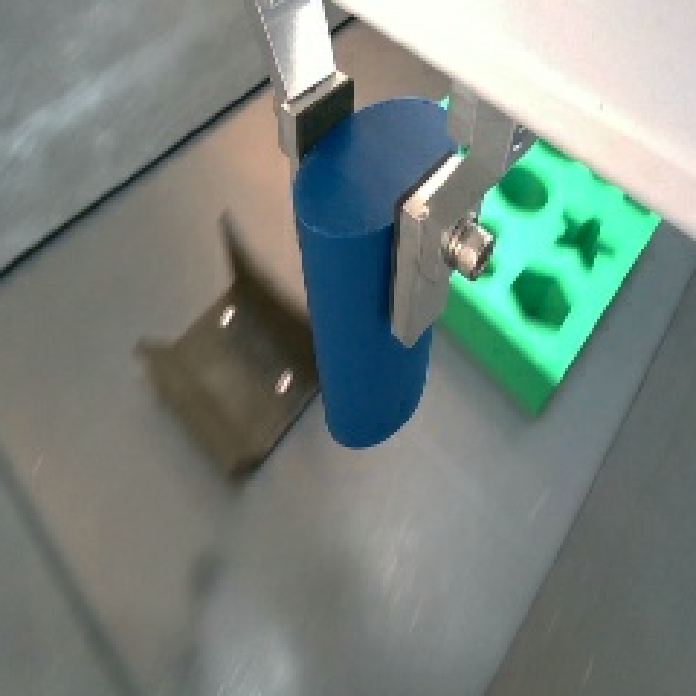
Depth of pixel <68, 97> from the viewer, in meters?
That's 0.460 meters.
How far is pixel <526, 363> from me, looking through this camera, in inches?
It's about 14.6 inches away.
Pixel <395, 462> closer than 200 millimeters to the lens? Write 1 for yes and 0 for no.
0
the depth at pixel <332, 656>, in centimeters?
Maybe 31.2 centimeters.
